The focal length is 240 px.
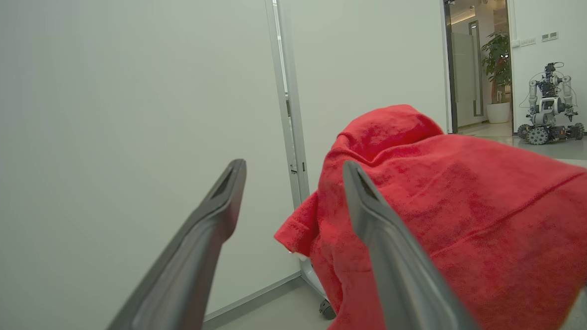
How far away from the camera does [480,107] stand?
418.1 cm

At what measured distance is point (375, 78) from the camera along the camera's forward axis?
1070 millimetres

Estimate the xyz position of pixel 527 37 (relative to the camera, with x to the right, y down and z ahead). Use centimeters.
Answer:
(308.1, -167.7, 303.1)

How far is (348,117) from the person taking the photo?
1.005 meters

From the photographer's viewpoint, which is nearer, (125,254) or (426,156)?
(426,156)

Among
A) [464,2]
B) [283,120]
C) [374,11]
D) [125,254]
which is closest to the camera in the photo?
[125,254]

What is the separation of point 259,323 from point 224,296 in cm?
15.2

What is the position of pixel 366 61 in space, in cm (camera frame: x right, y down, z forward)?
(31.6, -45.0, 103.8)

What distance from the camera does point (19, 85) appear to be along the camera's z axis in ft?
1.644

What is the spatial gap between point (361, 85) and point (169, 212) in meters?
0.878

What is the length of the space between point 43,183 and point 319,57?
0.921 m

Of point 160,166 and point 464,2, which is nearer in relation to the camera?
point 160,166

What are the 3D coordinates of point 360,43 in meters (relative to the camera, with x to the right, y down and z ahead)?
(0.287, -0.516, 1.013)

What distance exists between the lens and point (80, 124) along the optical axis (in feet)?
1.883

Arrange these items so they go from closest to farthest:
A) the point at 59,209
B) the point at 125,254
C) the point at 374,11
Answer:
the point at 59,209, the point at 125,254, the point at 374,11

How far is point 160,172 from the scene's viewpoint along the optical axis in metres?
0.682

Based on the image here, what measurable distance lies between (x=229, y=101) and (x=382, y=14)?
834 millimetres

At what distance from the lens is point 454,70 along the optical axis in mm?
3953

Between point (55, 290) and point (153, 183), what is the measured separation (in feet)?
1.166

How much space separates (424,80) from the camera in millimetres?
1246

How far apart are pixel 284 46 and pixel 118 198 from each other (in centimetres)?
70.6

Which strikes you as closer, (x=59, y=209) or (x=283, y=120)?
(x=59, y=209)

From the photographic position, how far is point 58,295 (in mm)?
582
